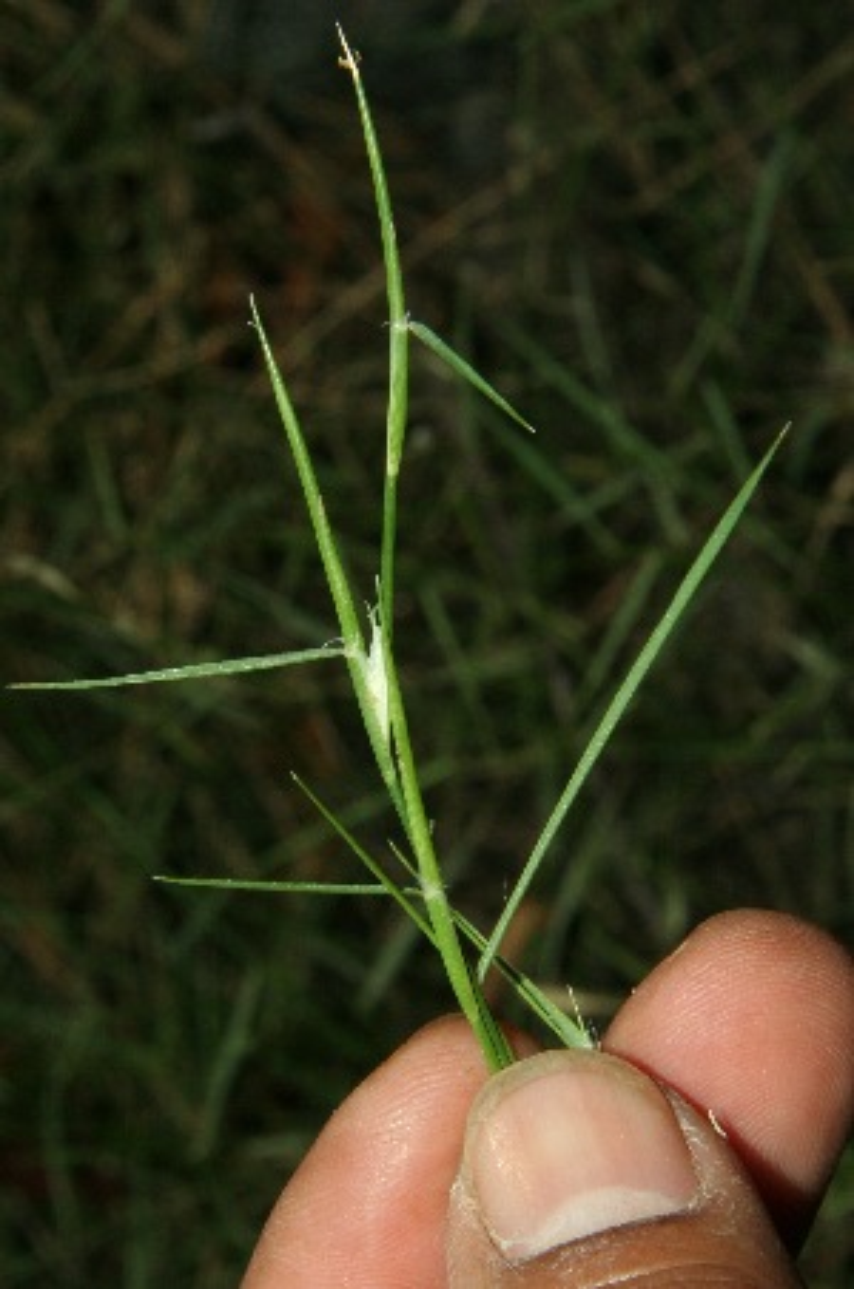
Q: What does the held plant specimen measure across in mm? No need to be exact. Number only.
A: 45
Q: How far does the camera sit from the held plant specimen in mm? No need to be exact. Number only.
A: 197
